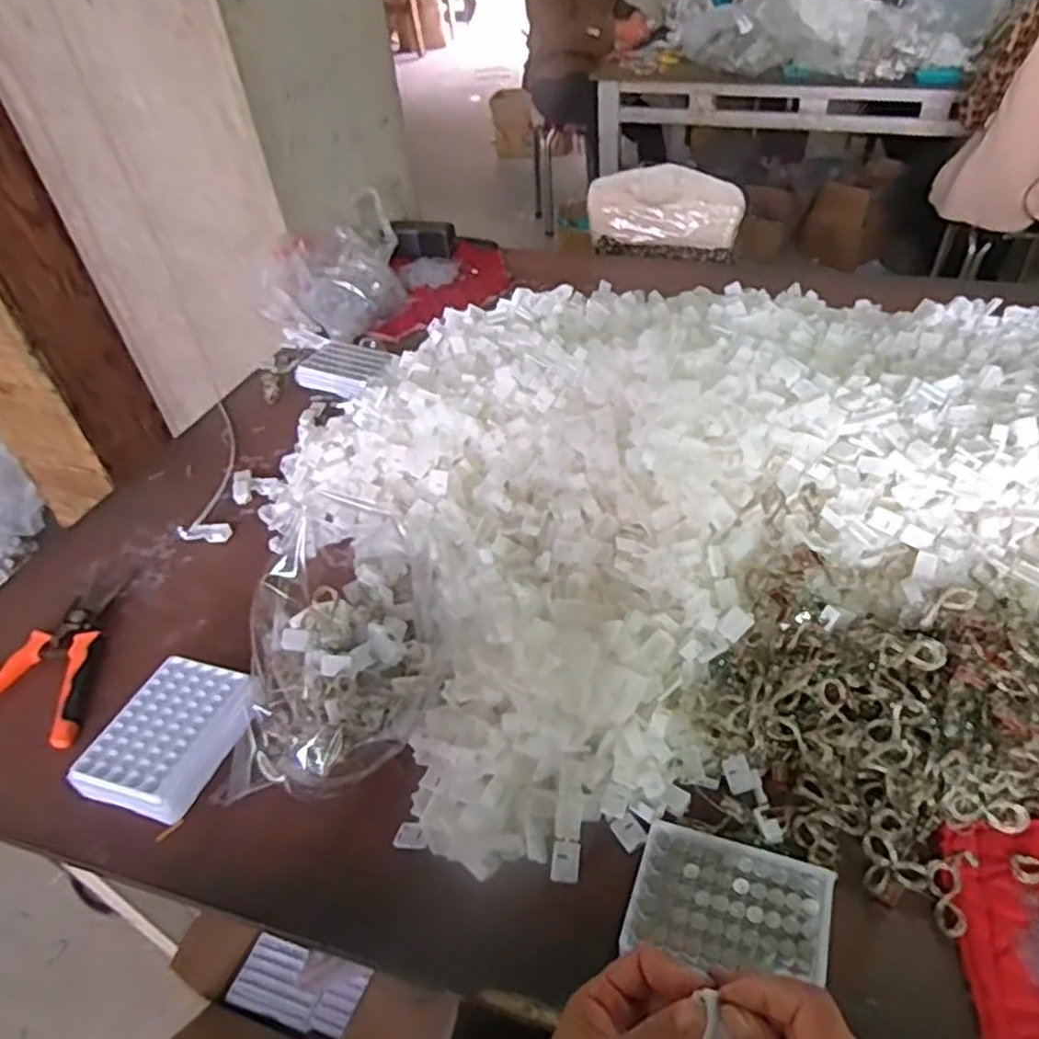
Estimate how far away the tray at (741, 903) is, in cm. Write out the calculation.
Edges: (632, 889), (830, 935)
Real span ≈ 13.9 cm
Span in the image = √((830 - 632)² + (935 - 889)²) = 203 px
Focal length ≈ 730 px
Distance from the camera = focal length × real span / span in the image = 730 × 13.9 / 203 = 50.0 cm
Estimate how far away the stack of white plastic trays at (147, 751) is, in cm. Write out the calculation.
Edges: (220, 666), (114, 806)
Real span ≈ 14.7 cm
Span in the image = √((220 - 114)² + (806 - 666)²) = 176 px
Distance from the camera = focal length × real span / span in the image = 730 × 14.7 / 176 = 61.0 cm
